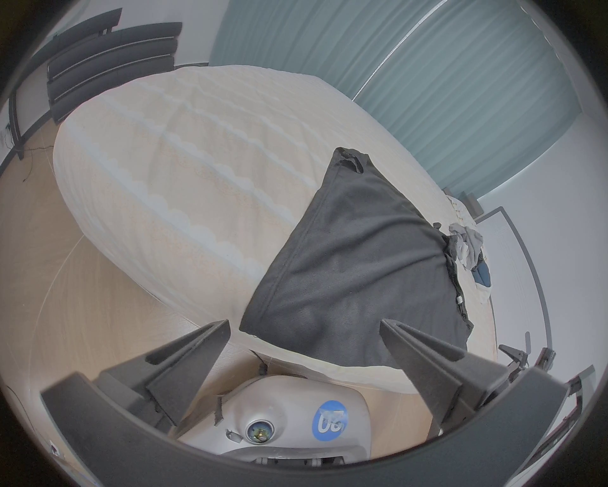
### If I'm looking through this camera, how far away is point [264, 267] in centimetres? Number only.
15.0

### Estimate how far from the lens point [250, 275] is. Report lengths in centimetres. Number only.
14.2

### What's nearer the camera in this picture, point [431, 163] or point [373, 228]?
point [373, 228]

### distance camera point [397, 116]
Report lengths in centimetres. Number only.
109.6

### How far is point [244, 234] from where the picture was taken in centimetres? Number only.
15.2

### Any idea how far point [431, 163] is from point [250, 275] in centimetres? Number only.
192.4

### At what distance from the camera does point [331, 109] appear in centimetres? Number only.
48.4

